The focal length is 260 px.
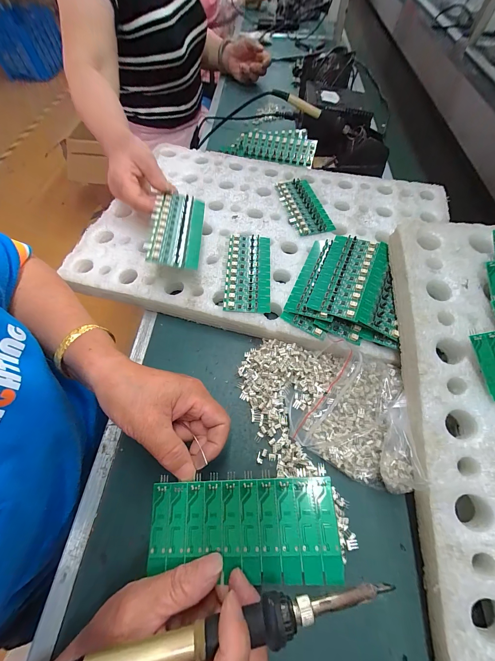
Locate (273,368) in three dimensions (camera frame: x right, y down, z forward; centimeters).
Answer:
(3.3, 4.7, 32.0)

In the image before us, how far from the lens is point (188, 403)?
21.7 cm

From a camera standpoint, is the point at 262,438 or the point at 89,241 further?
the point at 89,241

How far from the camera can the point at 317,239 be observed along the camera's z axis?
0.403 meters

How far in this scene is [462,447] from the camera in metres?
0.233

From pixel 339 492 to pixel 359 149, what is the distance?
0.591 meters

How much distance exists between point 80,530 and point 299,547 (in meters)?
0.215

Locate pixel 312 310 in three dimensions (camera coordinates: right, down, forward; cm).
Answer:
(8.2, -2.5, 32.2)

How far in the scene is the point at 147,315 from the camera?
14.66 inches

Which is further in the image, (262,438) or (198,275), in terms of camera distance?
(198,275)

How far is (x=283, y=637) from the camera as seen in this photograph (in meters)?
0.145

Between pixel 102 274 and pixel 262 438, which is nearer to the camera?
pixel 262 438

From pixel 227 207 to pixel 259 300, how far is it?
20.4 centimetres

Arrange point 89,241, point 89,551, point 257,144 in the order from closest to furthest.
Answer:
point 89,551
point 89,241
point 257,144

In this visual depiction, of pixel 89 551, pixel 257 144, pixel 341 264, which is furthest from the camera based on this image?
pixel 257 144

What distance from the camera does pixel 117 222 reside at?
16.53 inches

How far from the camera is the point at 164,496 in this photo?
206mm

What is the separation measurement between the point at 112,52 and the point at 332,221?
0.578 meters

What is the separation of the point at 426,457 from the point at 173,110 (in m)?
0.966

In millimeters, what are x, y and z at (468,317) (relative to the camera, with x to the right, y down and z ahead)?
(233, -14, 272)

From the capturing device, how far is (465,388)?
0.813 ft

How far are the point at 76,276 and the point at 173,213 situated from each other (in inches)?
6.44

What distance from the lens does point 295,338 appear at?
332mm
